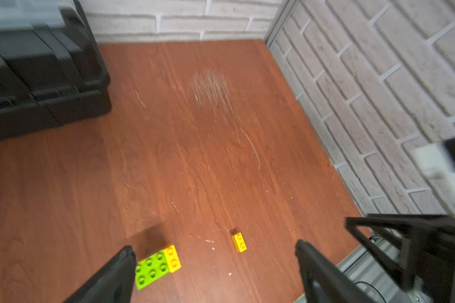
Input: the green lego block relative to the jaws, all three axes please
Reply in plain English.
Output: About 108 mm to the left, 207 mm down and 116 mm forward.
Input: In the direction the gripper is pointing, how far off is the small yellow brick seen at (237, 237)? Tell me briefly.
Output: It's 199 mm.
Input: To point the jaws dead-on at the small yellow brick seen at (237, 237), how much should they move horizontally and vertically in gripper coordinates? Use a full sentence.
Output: The gripper should go 40 mm to the right and 244 mm down.
